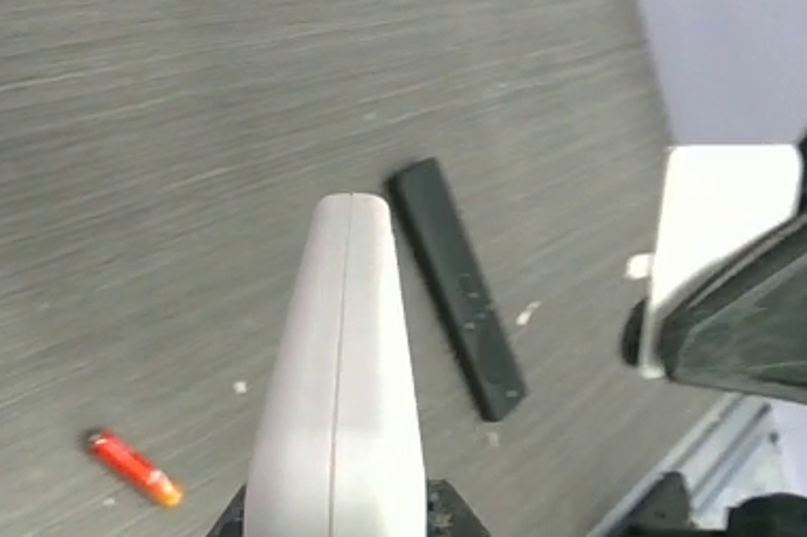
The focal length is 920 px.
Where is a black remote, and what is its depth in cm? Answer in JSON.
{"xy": [419, 183], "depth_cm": 49.6}
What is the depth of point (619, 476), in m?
0.640
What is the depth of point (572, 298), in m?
0.618
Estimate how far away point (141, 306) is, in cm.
37.4
